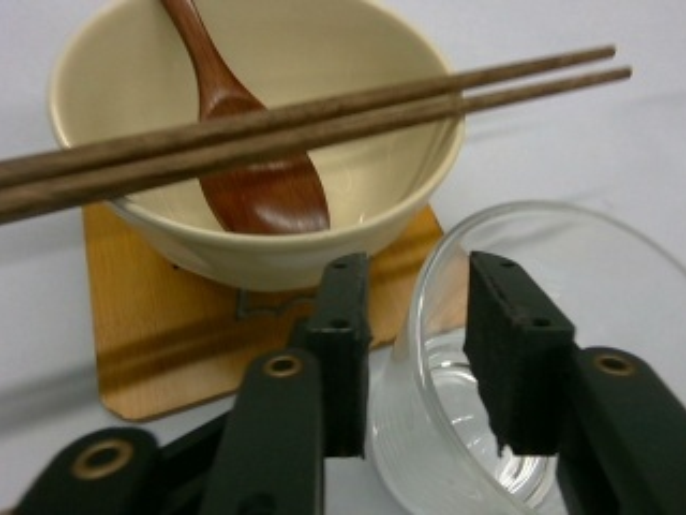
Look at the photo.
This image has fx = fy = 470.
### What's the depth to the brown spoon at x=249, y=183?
165 mm

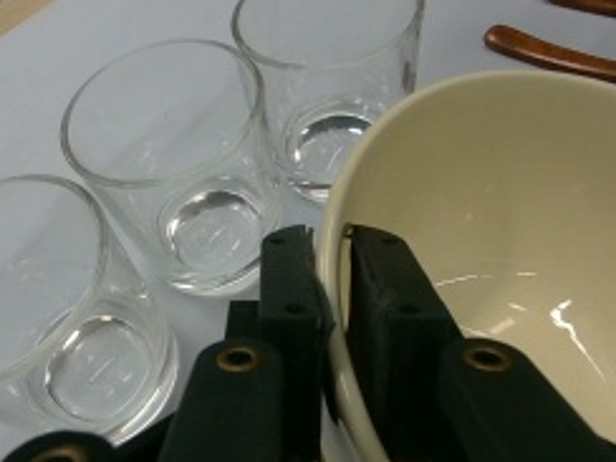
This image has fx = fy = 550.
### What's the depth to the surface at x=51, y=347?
141 mm

